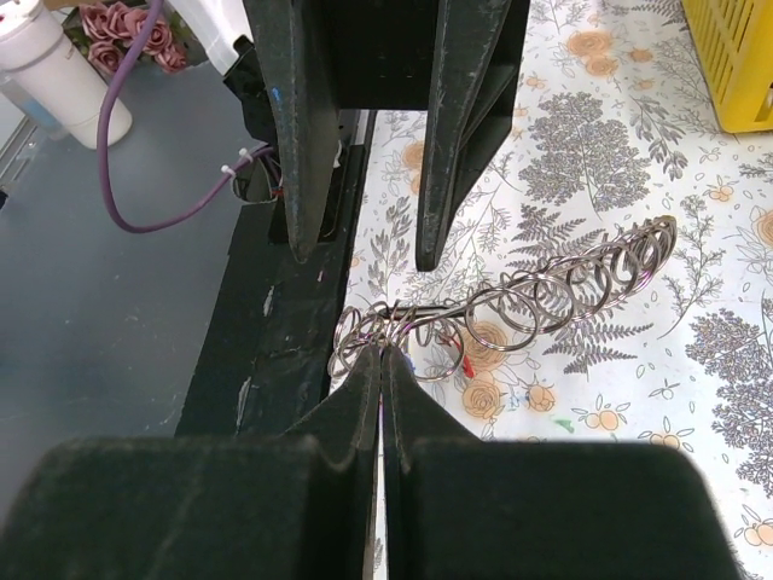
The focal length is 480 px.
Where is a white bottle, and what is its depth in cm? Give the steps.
Position in the image: (39, 57)
Edges: (27, 91), (79, 52)
Size in pixels = sqrt((79 - 27)**2 + (91 - 52)**2) = 65 px
Actual size ~ 7.6 cm
Depth = focal length * actual size / size in pixels = 480 * 7.6 / 65 = 56.1 cm
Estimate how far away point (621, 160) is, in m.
0.409
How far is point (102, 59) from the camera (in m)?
0.686
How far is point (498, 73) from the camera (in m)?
0.162
